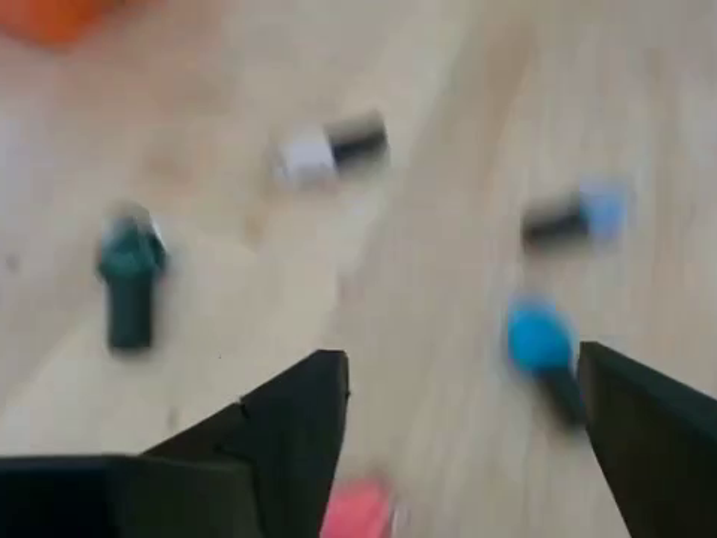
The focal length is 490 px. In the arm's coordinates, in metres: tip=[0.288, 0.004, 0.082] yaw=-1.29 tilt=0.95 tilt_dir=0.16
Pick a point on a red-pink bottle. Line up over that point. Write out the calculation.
Red-pink bottle: at (360, 507)
Where the gripper would land: (404, 459)
Gap right in the picture ≈ -0.016 m
Gap up in the picture ≈ -0.017 m
Picture right, in the arm's axes = (cos(yaw), sin(yaw)) = (cos(-1.29), sin(-1.29)) = (0.277, -0.961)
Picture up, in the arm's axes = (-sin(yaw), cos(yaw)) = (0.961, 0.277)
Move = gap right × picture right + gap up × picture up = -0.016 × (0.277, -0.961) + (-0.017) × (0.961, 0.277) = (-0.021, 0.011) m
Target = tip + move = (0.288, 0.004) + (-0.021, 0.011) = (0.267, 0.015) m
Distance to move = √((-0.021)² + 0.011²) = 0.024 m
Lined up already (within 0.02 m)? 0.024 ≥ 0.02, so no
